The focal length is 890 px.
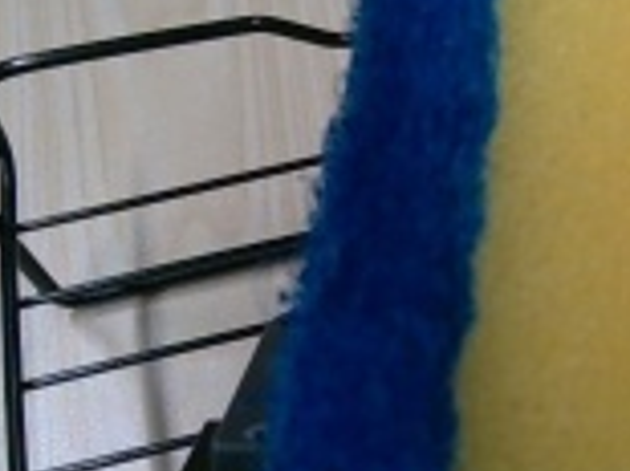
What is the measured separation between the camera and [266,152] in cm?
23.0

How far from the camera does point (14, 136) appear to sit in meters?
0.246

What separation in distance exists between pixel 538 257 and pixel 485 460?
1.2 centimetres

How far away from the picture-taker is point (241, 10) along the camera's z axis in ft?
0.846

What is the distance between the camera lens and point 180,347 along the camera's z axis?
20.3 cm

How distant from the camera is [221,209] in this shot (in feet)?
0.730

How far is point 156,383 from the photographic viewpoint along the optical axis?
0.201 meters

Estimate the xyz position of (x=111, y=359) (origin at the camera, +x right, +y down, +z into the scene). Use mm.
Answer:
(-45, 28, 204)

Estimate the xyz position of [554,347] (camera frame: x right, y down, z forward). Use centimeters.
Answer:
(1.3, 0.6, 4.7)

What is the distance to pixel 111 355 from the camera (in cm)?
20.6

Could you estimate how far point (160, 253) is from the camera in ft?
0.718

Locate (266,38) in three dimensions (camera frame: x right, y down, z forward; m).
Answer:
(-0.012, -0.054, 0.250)

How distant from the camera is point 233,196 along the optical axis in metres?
0.224
